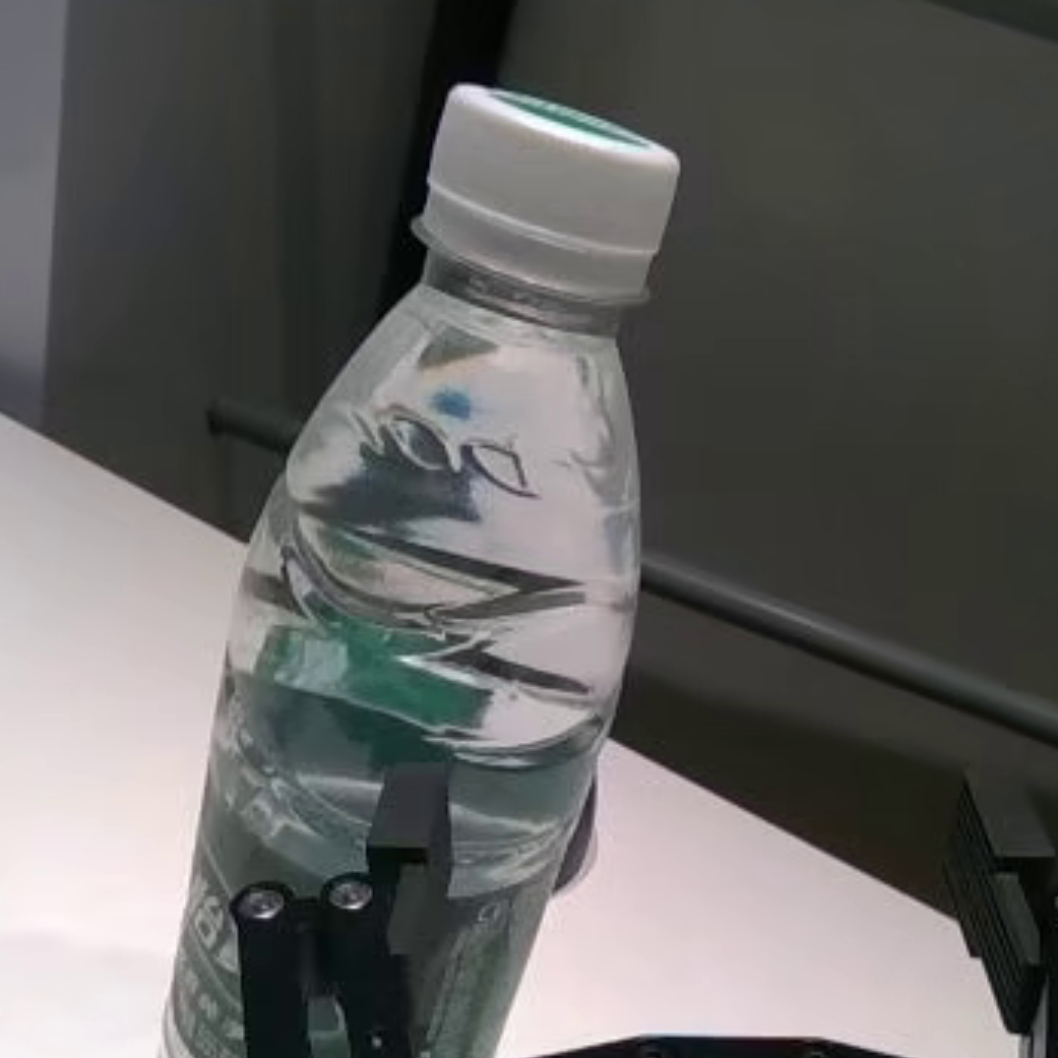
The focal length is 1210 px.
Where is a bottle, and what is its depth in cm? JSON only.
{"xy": [437, 596], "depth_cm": 16.6}
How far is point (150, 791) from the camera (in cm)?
36.1
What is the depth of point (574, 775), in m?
0.19
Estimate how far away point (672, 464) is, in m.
0.87
